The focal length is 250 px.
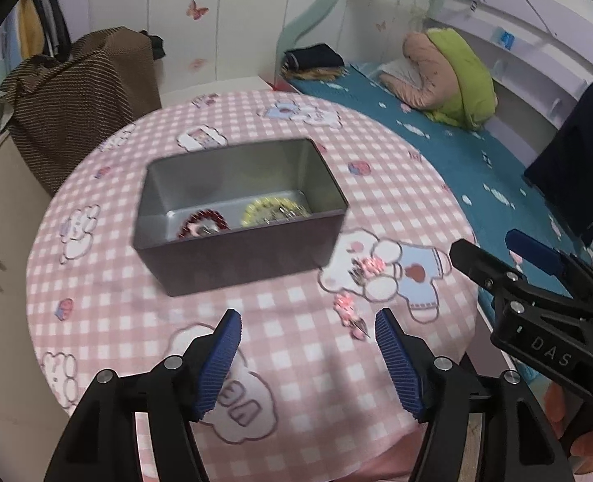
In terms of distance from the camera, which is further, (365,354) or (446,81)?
(446,81)

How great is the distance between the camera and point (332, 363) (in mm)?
168

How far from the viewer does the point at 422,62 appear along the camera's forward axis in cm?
105.8

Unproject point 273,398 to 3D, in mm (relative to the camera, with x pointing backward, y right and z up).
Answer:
(-150, -17, -108)

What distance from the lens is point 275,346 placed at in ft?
0.570

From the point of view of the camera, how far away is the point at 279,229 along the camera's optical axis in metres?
0.158

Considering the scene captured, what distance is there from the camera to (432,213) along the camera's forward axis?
0.890ft

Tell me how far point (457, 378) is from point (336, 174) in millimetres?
265

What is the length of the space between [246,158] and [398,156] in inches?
9.14

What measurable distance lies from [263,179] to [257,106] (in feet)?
0.776

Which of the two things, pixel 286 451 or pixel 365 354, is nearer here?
pixel 286 451

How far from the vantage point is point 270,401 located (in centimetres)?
14.9

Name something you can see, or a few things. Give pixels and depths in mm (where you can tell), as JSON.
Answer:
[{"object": "red bead bracelet", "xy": [202, 225]}, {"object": "pink checked cloth", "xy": [144, 311], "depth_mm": 177}, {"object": "brown striped cloth", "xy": [83, 96]}, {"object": "grey metal box", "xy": [243, 257], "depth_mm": 172}]

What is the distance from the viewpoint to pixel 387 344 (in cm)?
9.7

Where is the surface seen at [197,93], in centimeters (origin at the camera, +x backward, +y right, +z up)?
(-118.7, -56.9, 82.8)

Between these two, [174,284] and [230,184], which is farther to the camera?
[230,184]

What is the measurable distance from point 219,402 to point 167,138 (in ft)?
1.142

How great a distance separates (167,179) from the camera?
0.205 metres
